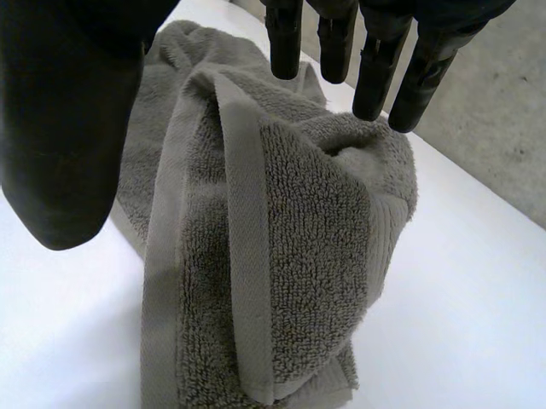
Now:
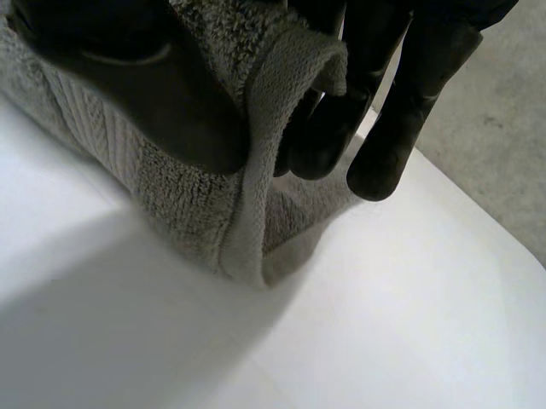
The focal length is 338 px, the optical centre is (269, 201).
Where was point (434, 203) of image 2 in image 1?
out of view
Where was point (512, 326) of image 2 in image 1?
out of view
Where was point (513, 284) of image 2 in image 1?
out of view
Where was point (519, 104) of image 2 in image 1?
out of view
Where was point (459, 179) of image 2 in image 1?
out of view
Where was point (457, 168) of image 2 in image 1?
out of view
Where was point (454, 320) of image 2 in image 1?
out of view
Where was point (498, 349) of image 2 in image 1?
out of view
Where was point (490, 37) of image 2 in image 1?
out of view
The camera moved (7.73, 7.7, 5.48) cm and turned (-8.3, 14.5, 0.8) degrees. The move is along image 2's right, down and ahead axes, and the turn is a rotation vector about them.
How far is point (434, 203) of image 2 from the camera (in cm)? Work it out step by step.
Match in image 1: out of view, so can't triangulate
Depth ≈ 44.1 cm
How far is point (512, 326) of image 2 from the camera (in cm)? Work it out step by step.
Match in image 1: out of view, so can't triangulate
Depth ≈ 31.6 cm
